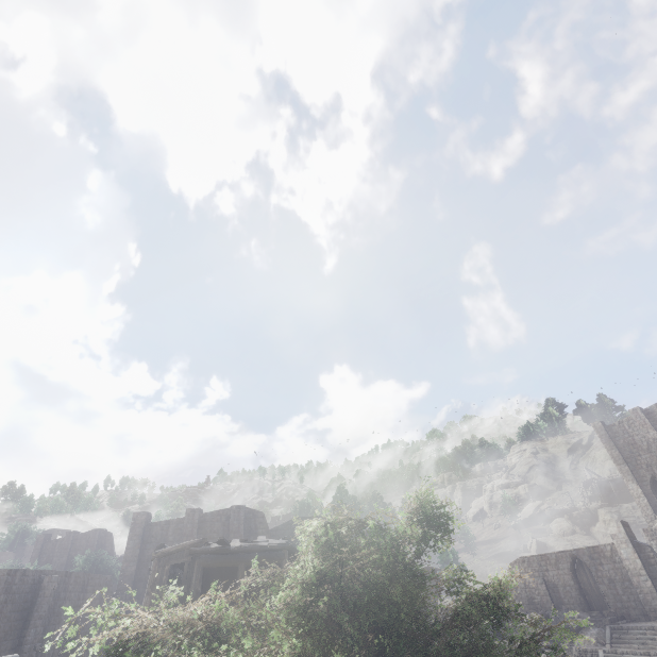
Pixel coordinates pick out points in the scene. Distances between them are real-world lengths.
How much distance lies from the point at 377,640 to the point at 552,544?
79.6m

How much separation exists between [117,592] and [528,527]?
85.5m

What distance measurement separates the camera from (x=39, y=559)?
50929 mm

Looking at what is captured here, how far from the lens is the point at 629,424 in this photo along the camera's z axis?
44.6 meters

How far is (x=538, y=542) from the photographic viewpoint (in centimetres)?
6316

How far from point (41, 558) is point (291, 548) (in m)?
54.4

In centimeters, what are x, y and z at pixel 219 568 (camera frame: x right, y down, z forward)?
(-627, 1379, 1964)

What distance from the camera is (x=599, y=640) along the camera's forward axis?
963 inches

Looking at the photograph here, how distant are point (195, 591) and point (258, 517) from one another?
16.2 meters

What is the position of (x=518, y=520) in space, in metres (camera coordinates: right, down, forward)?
(44.55, 44.74, 78.78)

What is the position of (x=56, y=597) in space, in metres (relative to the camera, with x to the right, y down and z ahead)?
(-17.76, 17.59, 22.41)

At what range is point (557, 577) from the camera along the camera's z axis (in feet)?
101

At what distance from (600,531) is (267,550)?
6784 centimetres

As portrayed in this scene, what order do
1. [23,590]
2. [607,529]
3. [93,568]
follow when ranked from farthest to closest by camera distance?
[607,529] > [93,568] > [23,590]

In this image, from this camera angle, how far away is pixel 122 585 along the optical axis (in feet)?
95.9

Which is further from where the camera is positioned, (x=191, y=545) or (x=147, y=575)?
(x=147, y=575)

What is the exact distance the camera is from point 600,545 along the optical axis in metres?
28.8

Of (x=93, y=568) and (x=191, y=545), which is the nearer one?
(x=191, y=545)

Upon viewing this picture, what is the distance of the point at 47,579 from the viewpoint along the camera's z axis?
21468 millimetres

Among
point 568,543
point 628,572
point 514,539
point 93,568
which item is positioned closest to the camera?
point 628,572

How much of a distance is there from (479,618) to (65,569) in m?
66.4

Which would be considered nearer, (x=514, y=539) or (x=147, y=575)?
(x=147, y=575)

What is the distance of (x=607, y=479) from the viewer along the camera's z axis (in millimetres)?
64693
